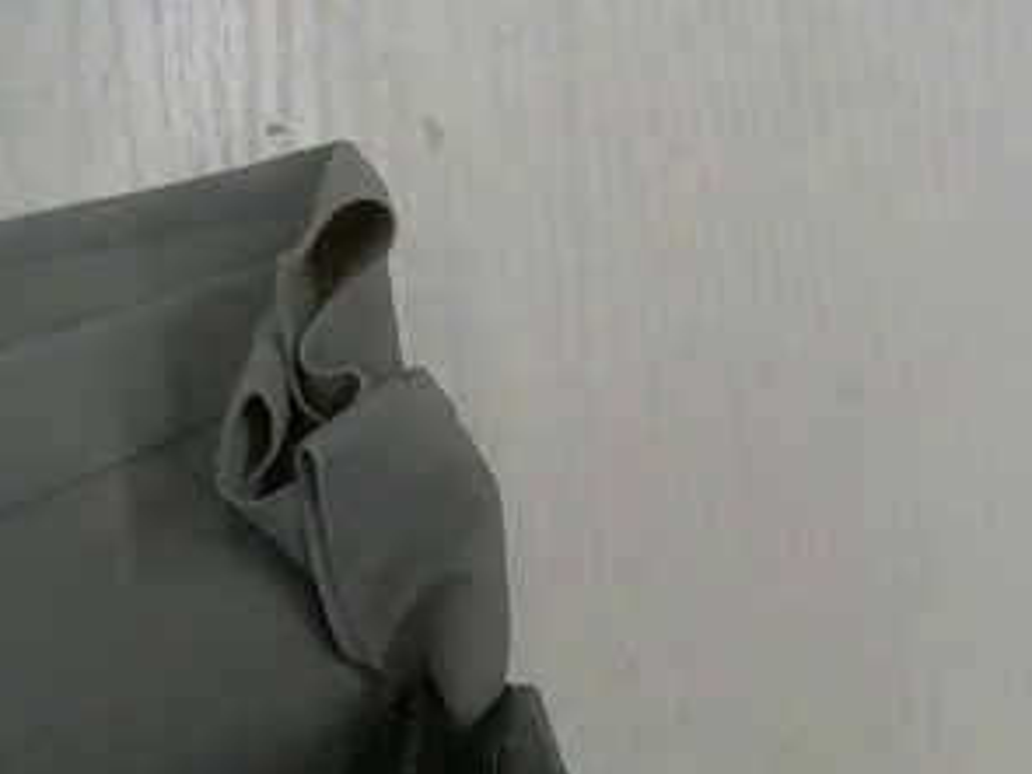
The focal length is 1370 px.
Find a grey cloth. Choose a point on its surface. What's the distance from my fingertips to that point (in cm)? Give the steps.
Where the fingertips would meet: pixel (475, 710), depth: about 14.8 cm
Grey cloth: pixel (355, 464), depth: about 13.7 cm
Forward = object depth - fingertip depth = 13.7 - 14.8 = -1.1 cm
Right of the fingertips: about -1.1 cm
Down from the fingertips: about -2.6 cm
Total distance = sqrt(forward^2 + right^2 + down^2) = sqrt((-1.1)^2 + (-1.1)^2 + (-2.6)^2) = 3.0 cm
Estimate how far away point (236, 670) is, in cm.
14.1
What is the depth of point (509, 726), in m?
0.13
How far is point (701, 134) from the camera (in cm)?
16.5
